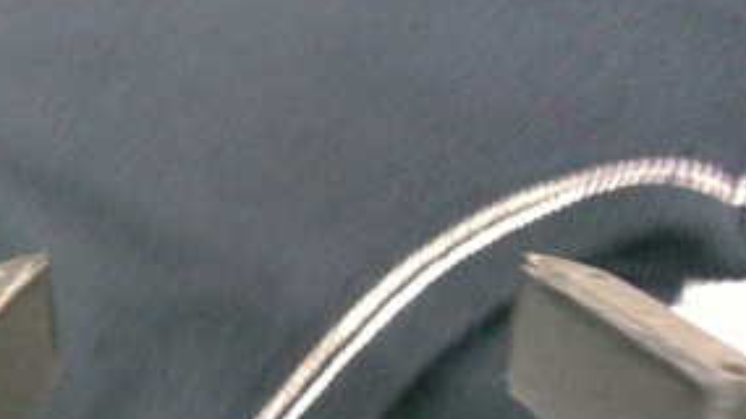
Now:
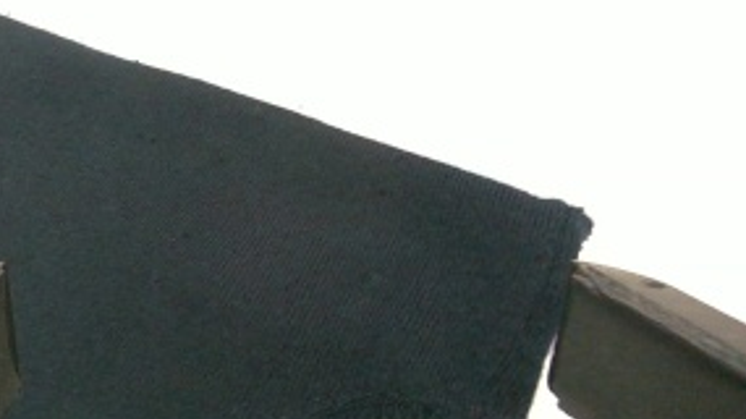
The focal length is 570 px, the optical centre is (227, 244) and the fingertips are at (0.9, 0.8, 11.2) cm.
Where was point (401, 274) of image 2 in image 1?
[644, 55]
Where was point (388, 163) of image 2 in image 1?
out of view
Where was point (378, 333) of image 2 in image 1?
[620, 104]
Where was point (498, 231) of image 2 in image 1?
out of view
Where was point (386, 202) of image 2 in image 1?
out of view
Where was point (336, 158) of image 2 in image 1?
out of view
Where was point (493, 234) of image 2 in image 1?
out of view
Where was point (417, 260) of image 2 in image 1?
[663, 42]
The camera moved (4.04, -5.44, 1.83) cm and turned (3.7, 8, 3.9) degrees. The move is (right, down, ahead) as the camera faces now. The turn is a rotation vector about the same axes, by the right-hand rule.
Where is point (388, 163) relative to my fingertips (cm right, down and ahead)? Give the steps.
Match in image 1: out of view, so can't triangulate
Depth by eye: about 18.0 cm
Right of the camera = (x - centre x) * depth / focal length = (388 - 227) * 18.0 / 570 = 5.1 cm
Down from the camera = (y - centre y) * depth / focal length = (163 - 244) * 18.0 / 570 = -2.6 cm
From the fingertips = (right, down, depth) - fingertips = (5.1, -2.6, 18.0) - (0.9, 0.8, 11.2) = (4.2, -3.4, 6.8) cm
Would the fingertips close on that exact spot? no
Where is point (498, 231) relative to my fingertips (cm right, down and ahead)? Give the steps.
Match in image 1: out of view, so can't triangulate
Depth by eye: about 16.2 cm
Right of the camera = (x - centre x) * depth / focal length = (498 - 227) * 16.2 / 570 = 7.7 cm
Down from the camera = (y - centre y) * depth / focal length = (231 - 244) * 16.2 / 570 = -0.4 cm
From the fingertips = (right, down, depth) - fingertips = (7.7, -0.4, 16.2) - (0.9, 0.8, 11.2) = (6.8, -1.2, 5.0) cm
Would the fingertips close on that exact spot? no
